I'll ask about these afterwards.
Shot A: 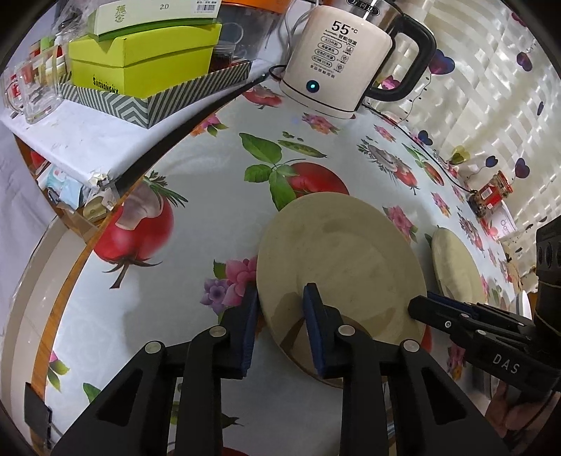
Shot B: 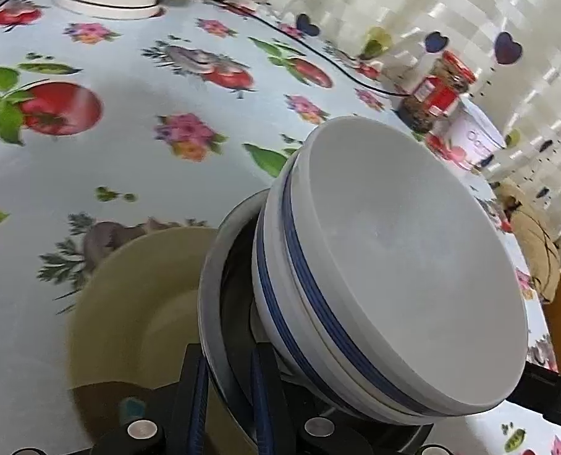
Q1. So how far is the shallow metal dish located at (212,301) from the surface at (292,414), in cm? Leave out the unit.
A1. 5.2

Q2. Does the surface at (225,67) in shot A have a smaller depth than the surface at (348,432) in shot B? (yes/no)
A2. No.

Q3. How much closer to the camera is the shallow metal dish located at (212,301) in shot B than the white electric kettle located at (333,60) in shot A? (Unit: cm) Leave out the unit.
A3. 10.0

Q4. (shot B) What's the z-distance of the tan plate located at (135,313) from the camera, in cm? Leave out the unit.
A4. 15.6

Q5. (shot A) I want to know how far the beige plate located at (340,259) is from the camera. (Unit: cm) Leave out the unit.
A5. 15.9

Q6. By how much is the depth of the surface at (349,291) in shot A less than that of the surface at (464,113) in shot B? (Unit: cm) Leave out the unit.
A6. 39.8

